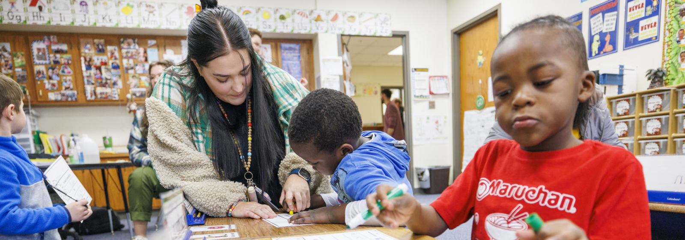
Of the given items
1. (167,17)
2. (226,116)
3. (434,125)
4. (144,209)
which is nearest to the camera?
(226,116)

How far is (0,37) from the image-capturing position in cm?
318

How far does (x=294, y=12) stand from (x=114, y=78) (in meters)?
2.02

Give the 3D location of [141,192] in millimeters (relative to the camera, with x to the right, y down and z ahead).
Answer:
(-1127, 409, 1825)

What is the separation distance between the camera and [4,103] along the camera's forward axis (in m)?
1.11

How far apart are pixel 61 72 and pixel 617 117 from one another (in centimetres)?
474

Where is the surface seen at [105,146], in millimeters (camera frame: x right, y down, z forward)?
(-2471, 281, 3389)

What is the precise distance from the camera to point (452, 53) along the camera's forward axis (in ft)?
12.6

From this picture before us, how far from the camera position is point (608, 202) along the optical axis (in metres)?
0.41

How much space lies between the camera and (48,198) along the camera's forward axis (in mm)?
1255

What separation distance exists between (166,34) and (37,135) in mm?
1567

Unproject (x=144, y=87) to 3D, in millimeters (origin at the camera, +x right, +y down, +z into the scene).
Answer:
(-2142, -347, 3516)

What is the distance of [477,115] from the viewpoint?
3.50 meters

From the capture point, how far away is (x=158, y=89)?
100 cm

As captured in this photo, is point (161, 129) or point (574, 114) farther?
point (161, 129)

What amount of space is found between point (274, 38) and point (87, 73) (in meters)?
1.95

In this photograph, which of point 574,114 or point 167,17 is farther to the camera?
point 167,17

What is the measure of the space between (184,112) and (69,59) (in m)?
3.32

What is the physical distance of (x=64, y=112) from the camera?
11.4ft

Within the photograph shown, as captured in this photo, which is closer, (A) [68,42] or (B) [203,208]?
(B) [203,208]

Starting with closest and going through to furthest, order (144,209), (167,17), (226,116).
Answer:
1. (226,116)
2. (144,209)
3. (167,17)

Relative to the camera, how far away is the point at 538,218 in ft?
1.04

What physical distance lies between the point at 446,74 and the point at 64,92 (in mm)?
4156
